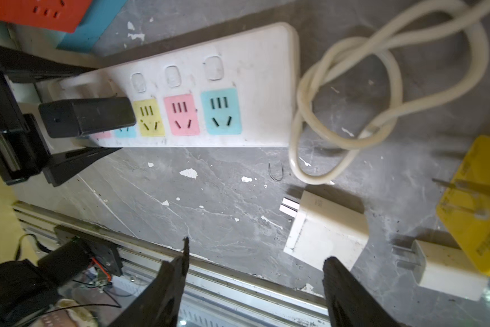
Of the power strip and the black plug, how many sit further left in the photo than the black plug: one or none? Return JSON.

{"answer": "none"}

Which border of the image, right or left, is farther from the black plug? Return JSON.

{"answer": "right"}

If y coordinates were measured upward from the bottom edge of the photo, which of the power strip or the black plug would have the smaller y? Return JSON.

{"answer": "the black plug"}

